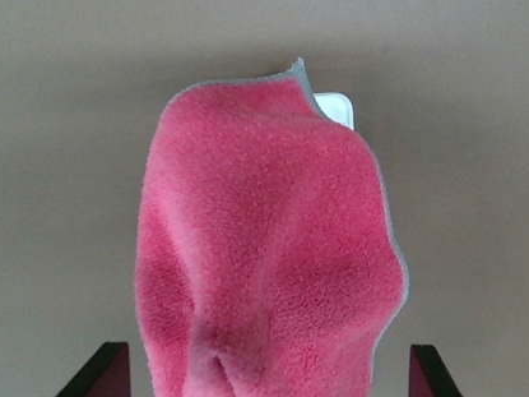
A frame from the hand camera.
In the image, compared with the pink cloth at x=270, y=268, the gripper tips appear lower.
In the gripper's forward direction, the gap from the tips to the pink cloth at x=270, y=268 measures 0.02 m.
